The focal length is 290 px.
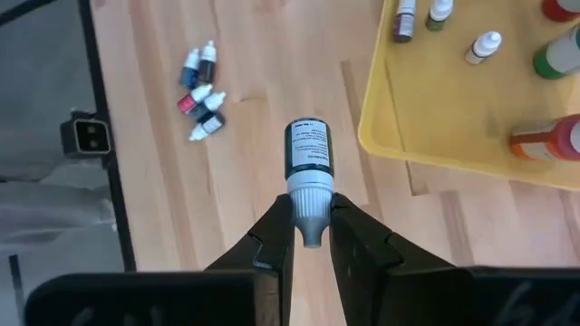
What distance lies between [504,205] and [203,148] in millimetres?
327

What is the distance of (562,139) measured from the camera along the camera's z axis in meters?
0.200

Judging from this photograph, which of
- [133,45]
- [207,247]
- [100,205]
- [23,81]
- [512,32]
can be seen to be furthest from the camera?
[23,81]

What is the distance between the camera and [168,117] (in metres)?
0.379

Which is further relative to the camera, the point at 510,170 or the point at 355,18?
the point at 355,18

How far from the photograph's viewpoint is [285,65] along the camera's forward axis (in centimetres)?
33.4

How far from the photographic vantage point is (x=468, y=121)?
284mm

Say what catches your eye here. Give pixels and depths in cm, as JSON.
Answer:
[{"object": "dark vial", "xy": [308, 154], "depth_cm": 10.6}]

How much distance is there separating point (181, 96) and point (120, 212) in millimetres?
183

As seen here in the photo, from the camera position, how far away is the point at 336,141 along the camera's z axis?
12.59 inches

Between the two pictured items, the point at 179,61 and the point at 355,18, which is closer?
the point at 355,18

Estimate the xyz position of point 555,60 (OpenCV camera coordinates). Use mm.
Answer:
(219, -82, 239)

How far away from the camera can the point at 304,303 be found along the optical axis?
0.332 meters

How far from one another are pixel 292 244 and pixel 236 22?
13.44 inches

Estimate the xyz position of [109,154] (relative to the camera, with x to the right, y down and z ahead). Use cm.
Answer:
(-24.0, -0.8, 39.2)

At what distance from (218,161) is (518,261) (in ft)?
1.074

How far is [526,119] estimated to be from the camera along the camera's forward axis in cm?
27.1

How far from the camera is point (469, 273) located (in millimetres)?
38
